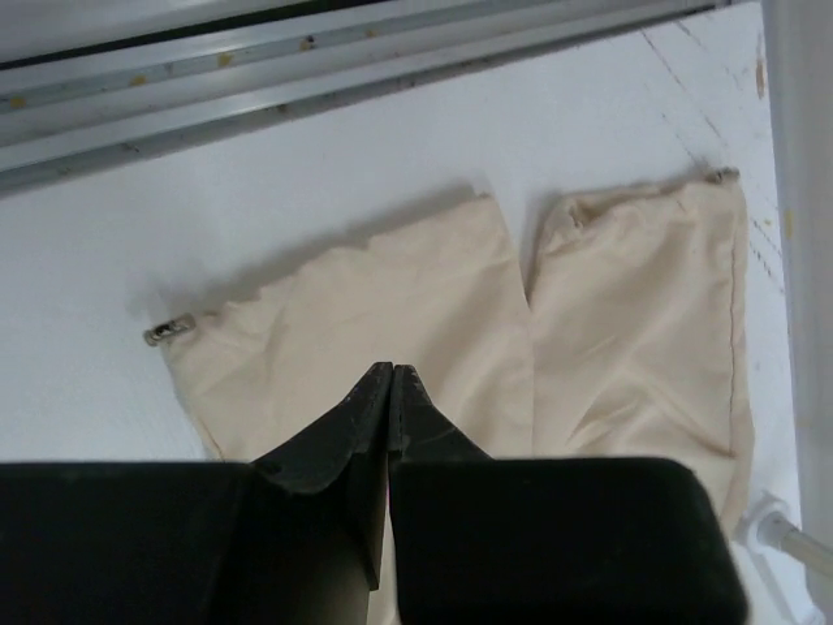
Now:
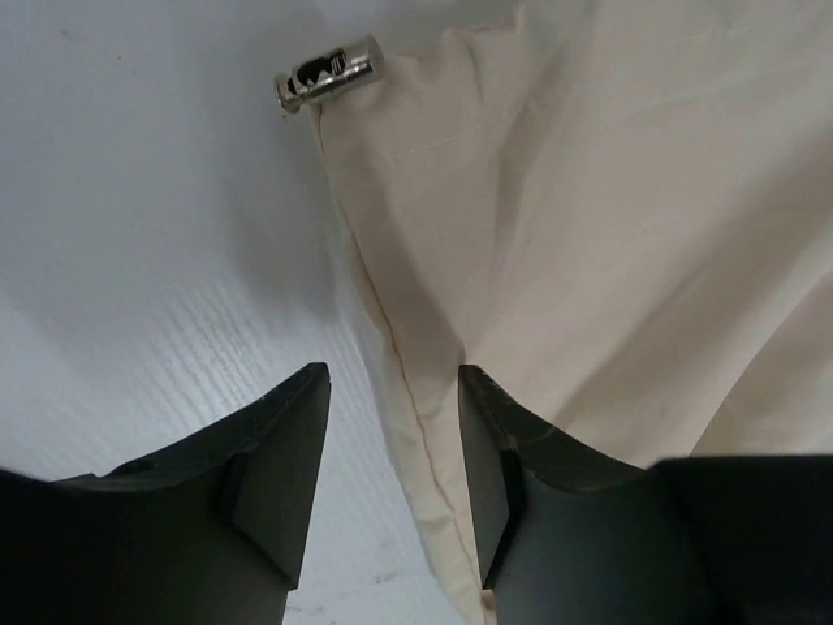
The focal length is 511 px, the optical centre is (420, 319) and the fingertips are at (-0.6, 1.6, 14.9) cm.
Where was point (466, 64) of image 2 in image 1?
[237, 318]
